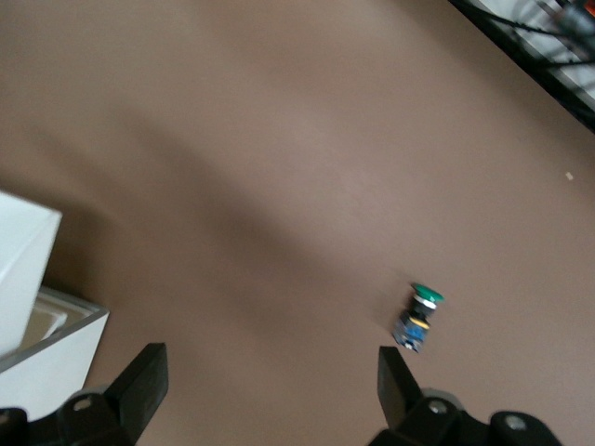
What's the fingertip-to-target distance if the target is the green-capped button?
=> About 0.334 m.
